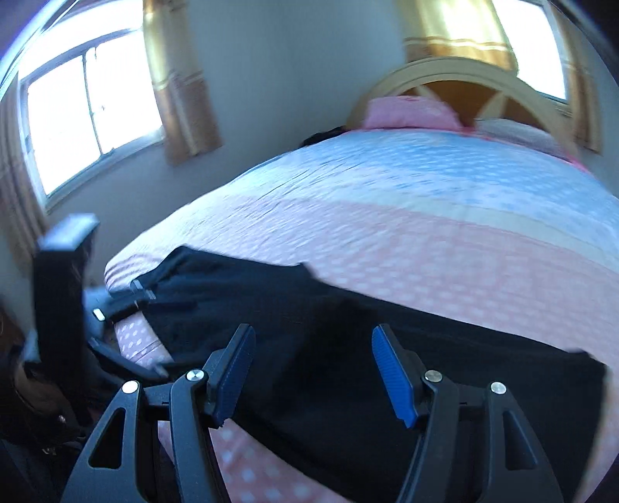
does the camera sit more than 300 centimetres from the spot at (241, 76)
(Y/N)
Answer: N.
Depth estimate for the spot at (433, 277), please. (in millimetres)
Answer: ~192 millimetres.
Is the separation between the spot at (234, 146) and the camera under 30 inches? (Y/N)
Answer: N.
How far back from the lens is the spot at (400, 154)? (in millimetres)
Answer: ~589 millimetres.
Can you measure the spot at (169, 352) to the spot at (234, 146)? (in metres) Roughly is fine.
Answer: ~1.73 metres.
